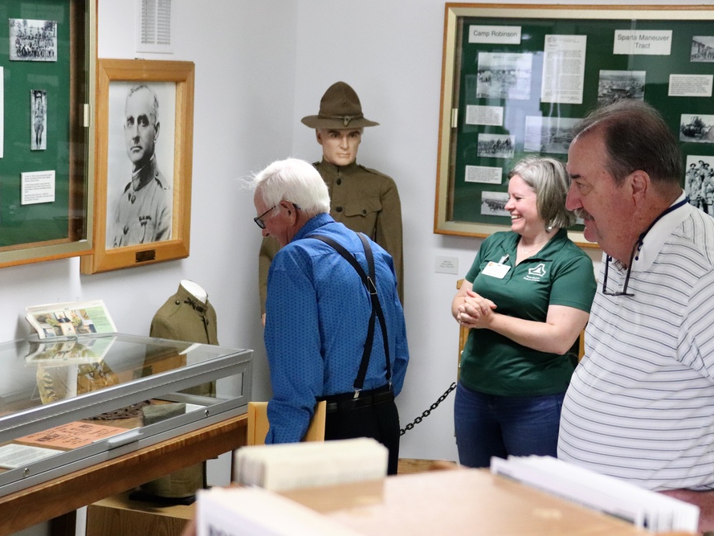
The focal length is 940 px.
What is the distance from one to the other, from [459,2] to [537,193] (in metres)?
1.96

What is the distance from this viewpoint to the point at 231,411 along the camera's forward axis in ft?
12.1

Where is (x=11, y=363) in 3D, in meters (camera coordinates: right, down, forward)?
(-1.18, 0.33, 3.22)

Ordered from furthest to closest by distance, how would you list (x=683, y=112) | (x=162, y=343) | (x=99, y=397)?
(x=683, y=112), (x=162, y=343), (x=99, y=397)

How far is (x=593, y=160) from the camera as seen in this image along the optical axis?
210 centimetres

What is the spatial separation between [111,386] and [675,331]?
1882mm

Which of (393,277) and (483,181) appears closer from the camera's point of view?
(393,277)

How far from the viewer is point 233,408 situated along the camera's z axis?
3691mm

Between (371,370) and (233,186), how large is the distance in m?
2.11

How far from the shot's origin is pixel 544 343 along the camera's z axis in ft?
11.1

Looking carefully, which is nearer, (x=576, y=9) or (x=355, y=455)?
(x=355, y=455)

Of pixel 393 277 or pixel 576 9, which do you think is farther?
pixel 576 9

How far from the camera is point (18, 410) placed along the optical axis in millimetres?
2756

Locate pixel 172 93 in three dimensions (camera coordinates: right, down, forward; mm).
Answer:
(-843, -796, 4287)

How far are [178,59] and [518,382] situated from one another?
85.5 inches

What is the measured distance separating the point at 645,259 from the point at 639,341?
7.2 inches

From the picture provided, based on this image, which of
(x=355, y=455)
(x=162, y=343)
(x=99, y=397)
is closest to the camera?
(x=355, y=455)

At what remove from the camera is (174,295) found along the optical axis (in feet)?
13.9

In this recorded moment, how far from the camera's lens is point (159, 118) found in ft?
13.8

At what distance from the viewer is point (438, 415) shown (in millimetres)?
5530

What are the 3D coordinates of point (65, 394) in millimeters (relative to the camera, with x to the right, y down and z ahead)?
(-911, 394, 2938)

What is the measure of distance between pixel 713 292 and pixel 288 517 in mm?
1331

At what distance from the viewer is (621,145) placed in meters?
2.06
